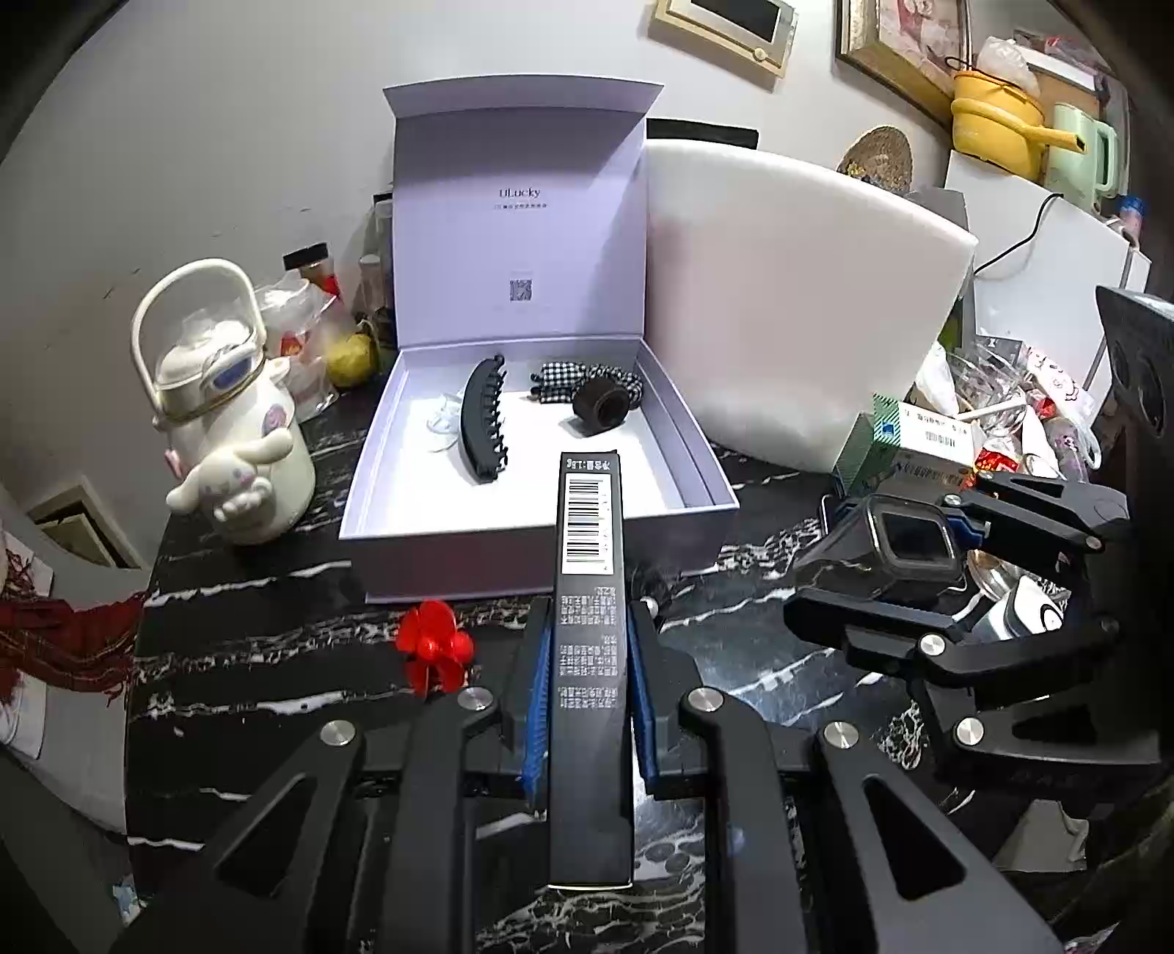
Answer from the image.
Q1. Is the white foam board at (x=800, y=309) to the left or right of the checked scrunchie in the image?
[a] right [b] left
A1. a

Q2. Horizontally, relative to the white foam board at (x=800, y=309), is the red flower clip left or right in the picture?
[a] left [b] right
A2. a

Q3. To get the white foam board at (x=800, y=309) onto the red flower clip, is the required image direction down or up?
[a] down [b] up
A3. a

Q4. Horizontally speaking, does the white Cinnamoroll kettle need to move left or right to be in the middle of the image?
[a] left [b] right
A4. b

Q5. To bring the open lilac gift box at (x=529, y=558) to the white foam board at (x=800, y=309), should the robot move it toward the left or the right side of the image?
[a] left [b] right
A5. b

